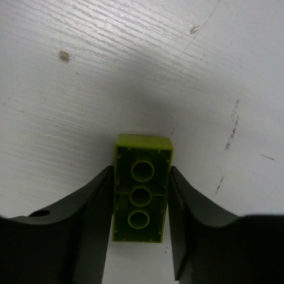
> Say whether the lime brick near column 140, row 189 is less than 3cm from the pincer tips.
Yes
